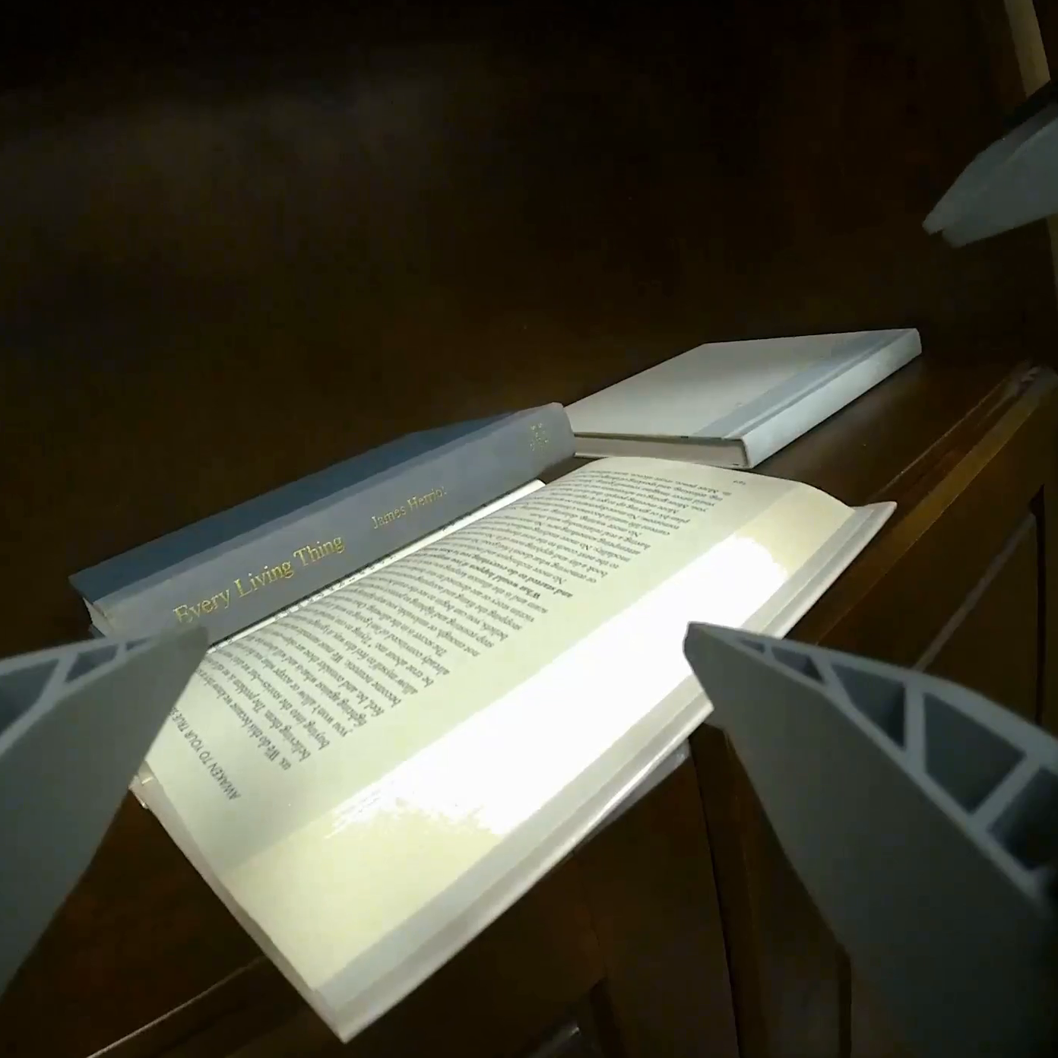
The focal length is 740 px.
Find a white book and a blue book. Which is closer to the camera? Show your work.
White book: pixel (399, 749), depth ≈ 17.9 cm
Blue book: pixel (284, 545), depth ≈ 30.8 cm
Compare the depths: 17.9 < 30.8
Closer: white book
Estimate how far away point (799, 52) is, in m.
0.532
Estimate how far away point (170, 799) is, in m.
0.169
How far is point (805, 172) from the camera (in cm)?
56.6
